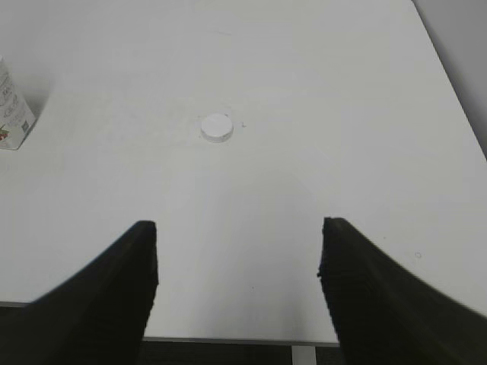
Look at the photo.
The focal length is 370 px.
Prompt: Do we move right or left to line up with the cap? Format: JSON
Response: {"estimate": "left"}

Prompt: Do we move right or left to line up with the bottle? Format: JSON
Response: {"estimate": "left"}

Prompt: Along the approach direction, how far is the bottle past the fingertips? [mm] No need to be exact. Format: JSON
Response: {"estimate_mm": 302}

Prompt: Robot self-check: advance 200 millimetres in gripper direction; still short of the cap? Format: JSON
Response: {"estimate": true}

